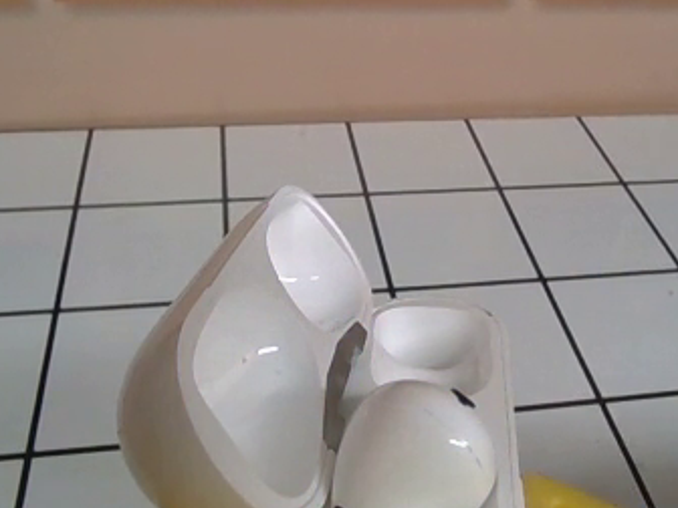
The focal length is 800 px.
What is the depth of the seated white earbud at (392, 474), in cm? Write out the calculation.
Physical size ≈ 1.5 cm
Opposite edges: (333, 474), (495, 474)
Size in pixels = 495 - 333 = 162 px
Distance = focal length * physical size / size in pixels = 800 * 1.5 / 162 = 7.4 cm
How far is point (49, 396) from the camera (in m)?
0.416
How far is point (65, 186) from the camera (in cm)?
55.6
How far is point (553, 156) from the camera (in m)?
0.635
